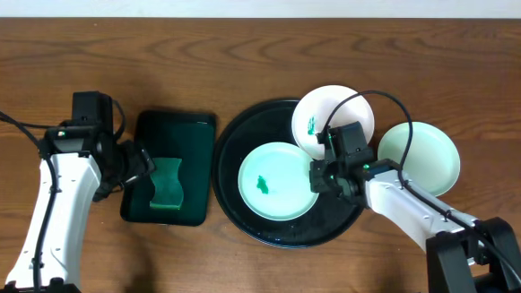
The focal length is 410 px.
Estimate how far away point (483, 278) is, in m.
0.47
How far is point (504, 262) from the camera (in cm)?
44.6
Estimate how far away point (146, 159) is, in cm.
73.9
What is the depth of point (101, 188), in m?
0.71
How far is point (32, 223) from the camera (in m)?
0.46
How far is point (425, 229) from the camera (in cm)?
49.5
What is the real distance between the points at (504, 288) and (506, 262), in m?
0.03
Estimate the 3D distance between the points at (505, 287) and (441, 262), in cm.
8.2
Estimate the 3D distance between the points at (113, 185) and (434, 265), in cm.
50.9
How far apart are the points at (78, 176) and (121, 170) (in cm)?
18.4
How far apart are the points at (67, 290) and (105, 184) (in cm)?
33.0
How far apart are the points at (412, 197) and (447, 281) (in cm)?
13.7
